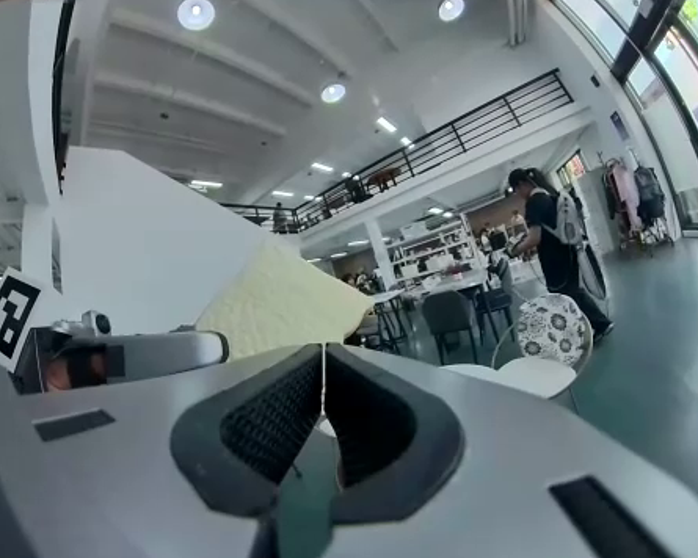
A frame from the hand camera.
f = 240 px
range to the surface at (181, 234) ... 8.8 ft.
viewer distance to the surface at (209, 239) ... 10.1 ft.
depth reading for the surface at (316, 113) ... 18.9 ft.
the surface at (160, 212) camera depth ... 8.1 ft.
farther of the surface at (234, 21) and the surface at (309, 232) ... The surface at (309, 232).
